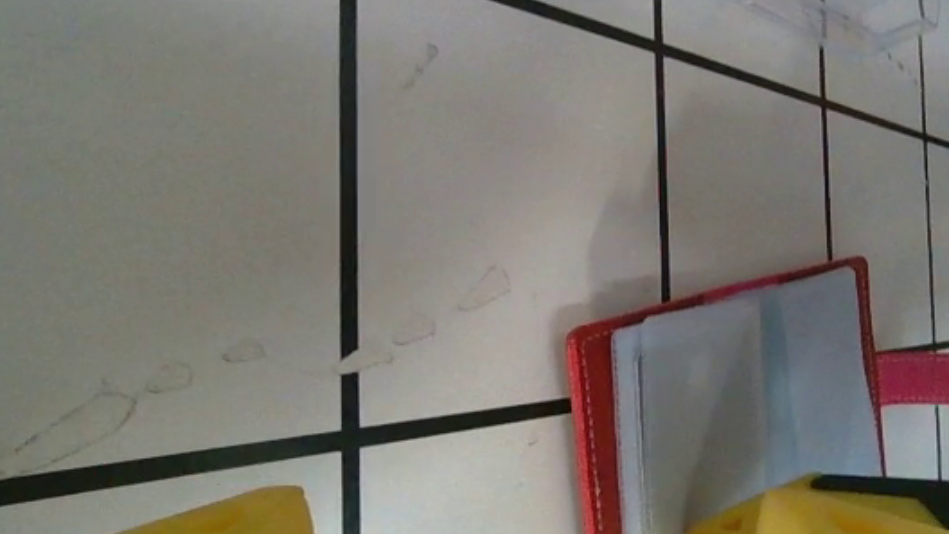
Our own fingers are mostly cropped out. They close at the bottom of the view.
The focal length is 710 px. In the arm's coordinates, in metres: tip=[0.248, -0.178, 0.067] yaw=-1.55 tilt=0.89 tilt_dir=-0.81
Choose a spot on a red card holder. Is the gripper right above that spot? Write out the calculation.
Red card holder: pixel (922, 378)
Spot straight below the gripper: (328, 462)
Error right in the picture: about 0.232 m
Error up in the picture: about 0.006 m
Picture right, in the arm's axes = (cos(yaw), sin(yaw)) = (cos(-1.55), sin(-1.55)) = (0.021, -1.000)
Picture up, in the arm's axes = (-sin(yaw), cos(yaw)) = (1.000, 0.021)
Move = error right * picture right + error up * picture up = 0.232 * (0.021, -1.000) + 0.006 * (1.000, 0.021) = (0.011, -0.232) m
Goal = tip + move = (0.248, -0.178) + (0.011, -0.232) = (0.259, -0.410) m
Distance to move = sqrt(0.011^2 + (-0.232)^2) = 0.232 m
Lined up (within 0.02 m)? 0.232 >= 0.02, so no
